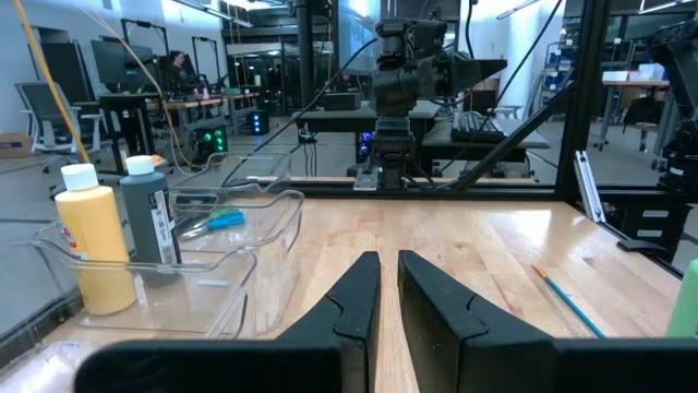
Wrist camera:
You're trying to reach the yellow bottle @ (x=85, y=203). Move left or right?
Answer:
Going by the photo, left.
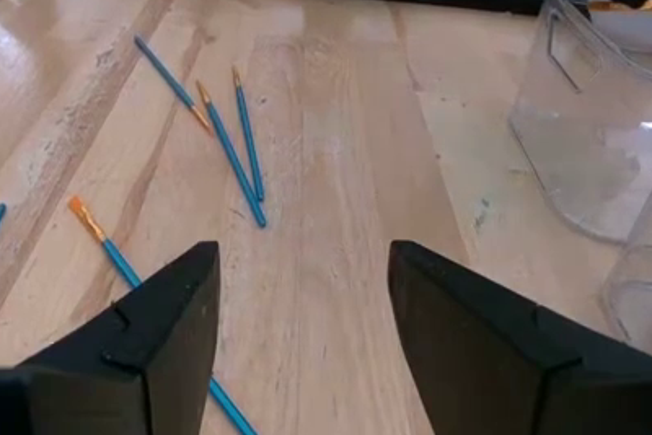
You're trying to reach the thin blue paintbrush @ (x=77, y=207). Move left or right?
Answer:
Going by the photo, left.
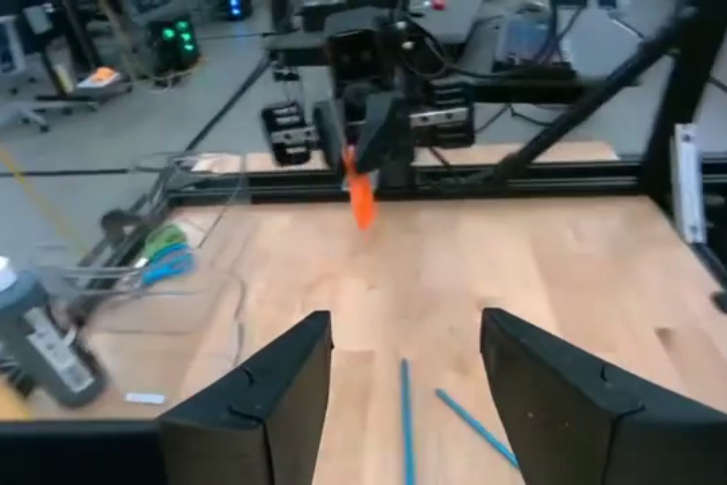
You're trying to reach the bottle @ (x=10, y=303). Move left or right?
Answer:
Going by the photo, left.
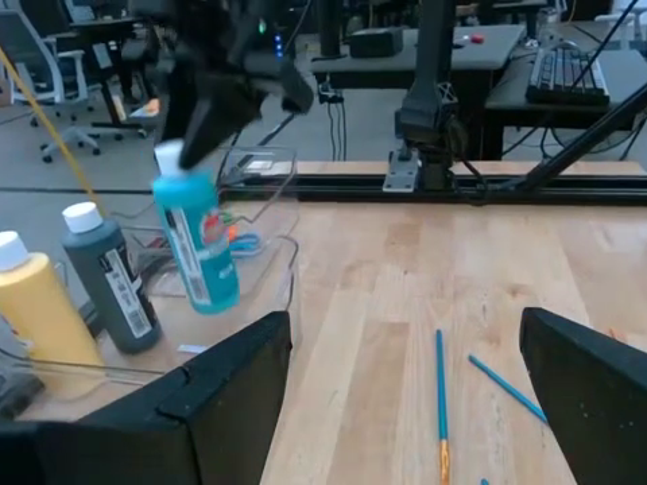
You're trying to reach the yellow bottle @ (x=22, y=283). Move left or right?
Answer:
Going by the photo, left.
